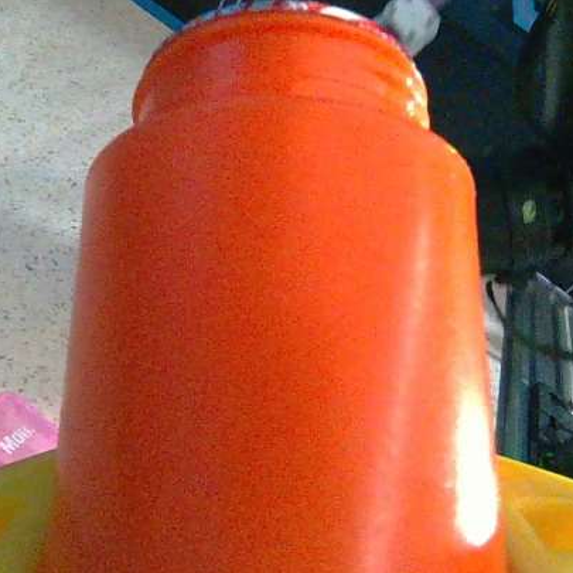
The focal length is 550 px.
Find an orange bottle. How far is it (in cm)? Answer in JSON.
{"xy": [278, 446], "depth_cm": 4.9}
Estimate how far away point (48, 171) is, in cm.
37.9
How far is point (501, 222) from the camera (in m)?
0.231
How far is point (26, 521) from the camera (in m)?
0.061
